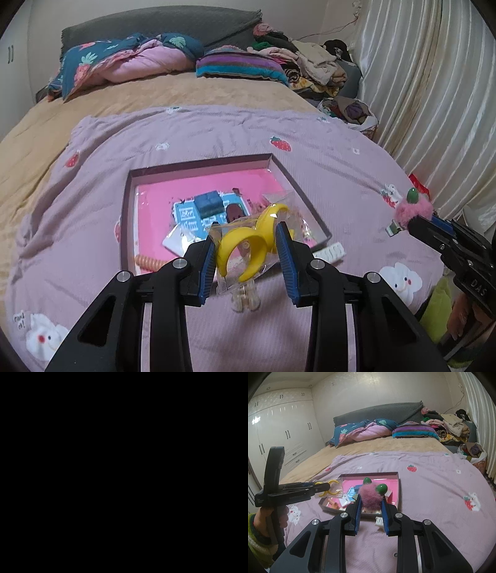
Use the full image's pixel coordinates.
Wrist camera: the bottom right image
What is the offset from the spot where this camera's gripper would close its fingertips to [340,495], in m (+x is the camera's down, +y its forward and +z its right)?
(0.015, 0.078, -0.073)

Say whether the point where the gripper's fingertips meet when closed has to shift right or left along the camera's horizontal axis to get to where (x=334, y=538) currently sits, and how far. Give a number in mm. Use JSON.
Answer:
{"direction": "left", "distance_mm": 26}

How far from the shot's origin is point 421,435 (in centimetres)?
100.7

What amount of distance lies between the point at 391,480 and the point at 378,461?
0.739 feet

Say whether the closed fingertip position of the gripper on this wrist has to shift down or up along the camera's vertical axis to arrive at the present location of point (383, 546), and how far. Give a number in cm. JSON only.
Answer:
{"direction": "down", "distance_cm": 15.7}

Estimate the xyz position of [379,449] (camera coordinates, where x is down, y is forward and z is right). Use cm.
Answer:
(-21.8, 85.5, 7.6)

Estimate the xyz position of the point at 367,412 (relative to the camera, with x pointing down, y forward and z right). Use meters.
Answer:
(-1.380, 1.823, -0.093)

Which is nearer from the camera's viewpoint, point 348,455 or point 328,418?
point 348,455

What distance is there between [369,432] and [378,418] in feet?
2.688

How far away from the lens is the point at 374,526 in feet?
0.845

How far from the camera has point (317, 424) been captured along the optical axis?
7.690ft

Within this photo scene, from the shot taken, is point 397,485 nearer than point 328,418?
Yes

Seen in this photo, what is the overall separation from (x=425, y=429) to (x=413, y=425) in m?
0.162

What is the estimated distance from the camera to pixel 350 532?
0.064 meters

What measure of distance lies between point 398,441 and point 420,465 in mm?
591

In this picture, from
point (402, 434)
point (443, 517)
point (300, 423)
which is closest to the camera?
point (443, 517)

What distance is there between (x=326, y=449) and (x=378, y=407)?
1439mm

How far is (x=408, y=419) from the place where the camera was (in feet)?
5.392

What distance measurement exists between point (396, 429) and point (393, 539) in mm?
1236

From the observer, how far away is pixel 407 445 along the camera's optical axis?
83.9 centimetres

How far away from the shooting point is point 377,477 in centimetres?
46.2

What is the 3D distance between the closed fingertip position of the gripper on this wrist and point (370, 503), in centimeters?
1.4

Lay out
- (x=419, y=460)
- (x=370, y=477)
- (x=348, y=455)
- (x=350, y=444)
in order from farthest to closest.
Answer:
1. (x=350, y=444)
2. (x=348, y=455)
3. (x=419, y=460)
4. (x=370, y=477)

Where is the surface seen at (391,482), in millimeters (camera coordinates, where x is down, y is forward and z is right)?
(42, 423, 93)

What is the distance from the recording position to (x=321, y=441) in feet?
8.527

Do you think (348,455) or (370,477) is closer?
(370,477)

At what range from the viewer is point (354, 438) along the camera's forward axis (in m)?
1.328
